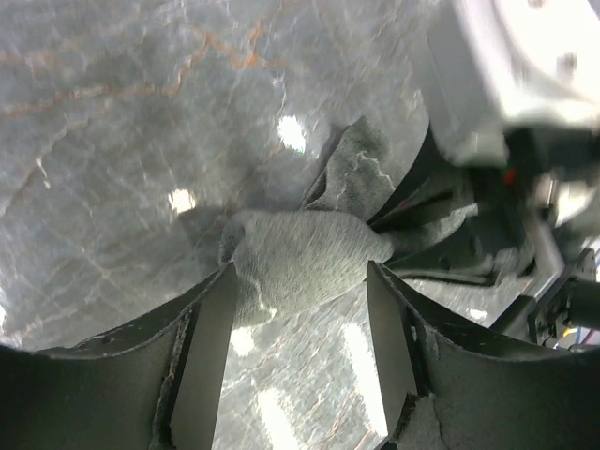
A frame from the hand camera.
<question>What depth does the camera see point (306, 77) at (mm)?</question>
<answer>227</answer>
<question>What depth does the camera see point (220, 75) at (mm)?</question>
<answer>195</answer>
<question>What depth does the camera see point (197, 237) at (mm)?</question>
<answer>194</answer>
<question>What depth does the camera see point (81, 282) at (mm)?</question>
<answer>164</answer>
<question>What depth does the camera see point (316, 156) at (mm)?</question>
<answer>236</answer>
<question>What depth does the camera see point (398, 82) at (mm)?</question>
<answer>277</answer>
